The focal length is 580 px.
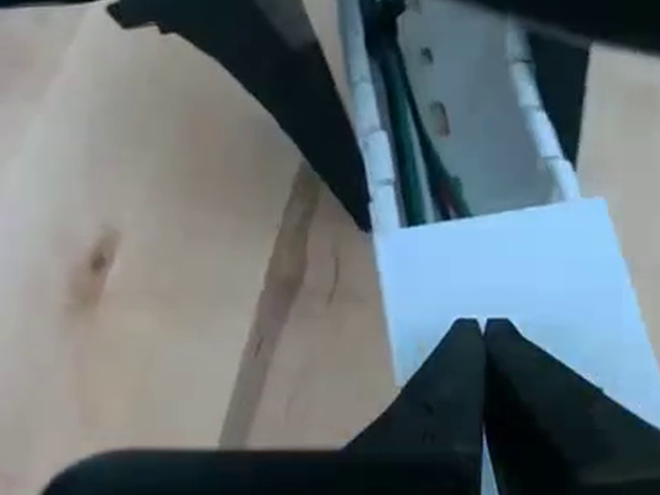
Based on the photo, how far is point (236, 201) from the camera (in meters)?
0.19

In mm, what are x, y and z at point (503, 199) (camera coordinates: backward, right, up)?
(-138, 43, 12)

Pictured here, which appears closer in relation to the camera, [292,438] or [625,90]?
[292,438]

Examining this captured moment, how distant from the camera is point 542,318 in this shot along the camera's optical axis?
113mm

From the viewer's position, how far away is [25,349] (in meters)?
0.18

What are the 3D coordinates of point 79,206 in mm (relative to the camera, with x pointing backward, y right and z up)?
(-194, -76, 13)

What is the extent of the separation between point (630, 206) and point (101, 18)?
0.633 feet

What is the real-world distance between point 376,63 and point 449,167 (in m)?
0.04

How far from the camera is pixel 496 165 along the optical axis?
5.55 inches

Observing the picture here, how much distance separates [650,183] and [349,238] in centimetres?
9.6

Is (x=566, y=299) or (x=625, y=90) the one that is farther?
(x=625, y=90)

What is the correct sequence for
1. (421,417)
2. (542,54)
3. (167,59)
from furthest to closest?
(167,59)
(542,54)
(421,417)

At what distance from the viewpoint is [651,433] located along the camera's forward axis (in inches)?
2.38

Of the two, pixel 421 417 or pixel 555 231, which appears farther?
pixel 555 231

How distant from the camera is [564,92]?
139 millimetres

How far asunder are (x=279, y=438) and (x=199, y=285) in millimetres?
51

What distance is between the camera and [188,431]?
16.5 cm

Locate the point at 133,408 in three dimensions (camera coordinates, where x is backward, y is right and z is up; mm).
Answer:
(-169, -52, -44)

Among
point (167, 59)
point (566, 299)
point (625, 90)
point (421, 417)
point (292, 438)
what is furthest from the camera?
point (167, 59)

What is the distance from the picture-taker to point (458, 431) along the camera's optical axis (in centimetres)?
6.3

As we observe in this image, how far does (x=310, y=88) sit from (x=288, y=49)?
1.1 cm

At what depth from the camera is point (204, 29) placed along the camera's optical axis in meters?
0.14

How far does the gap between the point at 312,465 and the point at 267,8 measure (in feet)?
0.41
